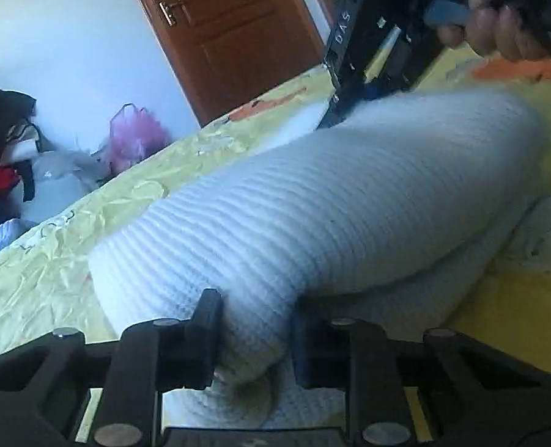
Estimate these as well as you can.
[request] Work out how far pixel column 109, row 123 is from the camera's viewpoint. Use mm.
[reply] around 2233 mm
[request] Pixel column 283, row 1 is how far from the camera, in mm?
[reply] around 2450 mm
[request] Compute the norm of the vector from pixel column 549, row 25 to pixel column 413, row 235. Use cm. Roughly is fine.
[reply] around 15 cm
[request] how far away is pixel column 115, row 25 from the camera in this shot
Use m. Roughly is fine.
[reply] around 2.13 m
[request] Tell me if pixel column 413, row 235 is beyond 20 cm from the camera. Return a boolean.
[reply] false
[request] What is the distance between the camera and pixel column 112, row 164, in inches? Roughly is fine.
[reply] around 80 in
